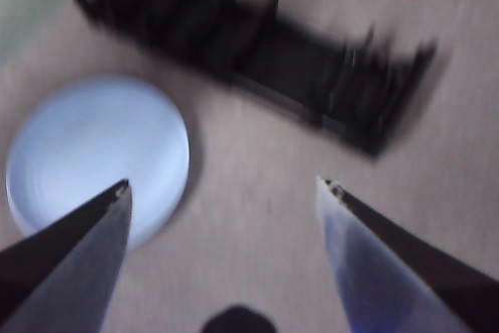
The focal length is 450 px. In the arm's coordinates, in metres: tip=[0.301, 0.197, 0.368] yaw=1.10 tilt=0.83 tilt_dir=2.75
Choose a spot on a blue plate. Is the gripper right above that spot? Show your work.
Blue plate: pixel (99, 156)
Spot straight below the gripper: (256, 286)
Gap right in the image ≈ -0.177 m
Gap up in the image ≈ 0.136 m
Image right, in the arm's axes = (cos(yaw), sin(yaw)) = (cos(1.10), sin(1.10)) = (0.454, 0.891)
Image up, in the arm's axes = (-sin(yaw), cos(yaw)) = (-0.891, 0.454)
Move = gap right × image right + gap up × image up = -0.177 × (0.454, 0.891) + 0.136 × (-0.891, 0.454) = (-0.202, -0.096) m
Goal = tip + move = (0.301, 0.197) + (-0.202, -0.096) = (0.099, 0.101) m
Distance to move = √((-0.202)² + (-0.096)²) = 0.224 m
Lined up (within 0.02 m)? 0.224 ≥ 0.02, so no
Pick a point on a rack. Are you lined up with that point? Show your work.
Rack: pixel (254, 59)
Spot straight below the gripper: (256, 286)
Gap right in the image ≈ 0.001 m
Gap up in the image ≈ 0.253 m
Image right, in the arm's axes = (cos(yaw), sin(yaw)) = (cos(1.10), sin(1.10)) = (0.454, 0.891)
Image up, in the arm's axes = (-sin(yaw), cos(yaw)) = (-0.891, 0.454)
Move = gap right × image right + gap up × image up = 0.001 × (0.454, 0.891) + 0.253 × (-0.891, 0.454) = (-0.225, 0.116) m
Goal = tip + move = (0.301, 0.197) + (-0.225, 0.116) = (0.076, 0.313) m
Distance to move = √((-0.225)² + 0.116²) = 0.253 m
Lined up (within 0.02 m)? 0.253 ≥ 0.02, so no
